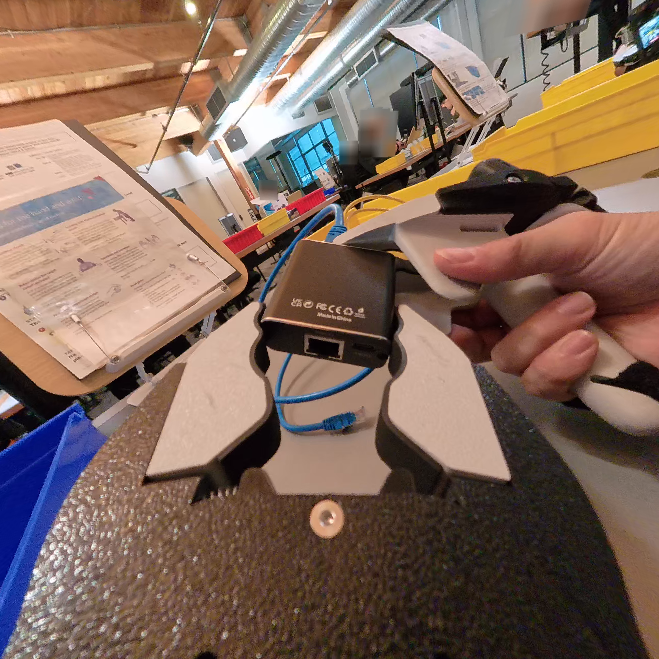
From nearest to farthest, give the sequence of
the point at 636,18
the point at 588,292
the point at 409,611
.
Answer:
1. the point at 409,611
2. the point at 588,292
3. the point at 636,18

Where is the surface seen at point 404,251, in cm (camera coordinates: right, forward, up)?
(3.6, 13.2, 3.7)

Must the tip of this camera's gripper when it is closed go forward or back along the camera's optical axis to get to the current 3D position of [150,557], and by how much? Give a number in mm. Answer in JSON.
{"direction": "back", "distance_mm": 99}

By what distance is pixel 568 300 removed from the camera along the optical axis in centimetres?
12.1

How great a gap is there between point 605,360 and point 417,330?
8.6cm

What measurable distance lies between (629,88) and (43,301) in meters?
0.909

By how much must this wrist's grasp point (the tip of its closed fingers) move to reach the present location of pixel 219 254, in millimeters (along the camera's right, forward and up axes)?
(-209, 382, 132)

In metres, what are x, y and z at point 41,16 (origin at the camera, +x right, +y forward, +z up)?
(-2.927, 2.806, 3.171)

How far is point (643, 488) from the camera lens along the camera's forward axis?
5.04 inches

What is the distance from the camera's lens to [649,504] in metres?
0.123

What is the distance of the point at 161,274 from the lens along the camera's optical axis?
460mm

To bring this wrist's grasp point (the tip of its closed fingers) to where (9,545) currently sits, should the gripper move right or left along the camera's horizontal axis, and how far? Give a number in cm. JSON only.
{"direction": "left", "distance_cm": 31.0}

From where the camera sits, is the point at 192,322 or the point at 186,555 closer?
the point at 186,555

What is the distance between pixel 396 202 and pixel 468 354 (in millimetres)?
463

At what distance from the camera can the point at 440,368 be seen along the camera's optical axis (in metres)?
0.087

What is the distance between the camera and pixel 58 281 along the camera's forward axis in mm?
395

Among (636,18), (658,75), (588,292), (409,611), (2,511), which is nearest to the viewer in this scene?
(409,611)

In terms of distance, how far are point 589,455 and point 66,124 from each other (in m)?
0.854

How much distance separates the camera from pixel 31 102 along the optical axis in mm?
3720

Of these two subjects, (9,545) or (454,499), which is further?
(9,545)

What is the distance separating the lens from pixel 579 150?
0.495 metres

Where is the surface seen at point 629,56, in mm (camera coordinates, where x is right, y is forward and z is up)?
(716, 658, 651)

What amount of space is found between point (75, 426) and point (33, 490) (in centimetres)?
10.3

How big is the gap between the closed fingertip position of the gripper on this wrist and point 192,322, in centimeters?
38.6

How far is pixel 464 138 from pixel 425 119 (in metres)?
2.378

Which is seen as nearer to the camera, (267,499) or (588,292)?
(267,499)

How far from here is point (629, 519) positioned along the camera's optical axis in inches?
4.81
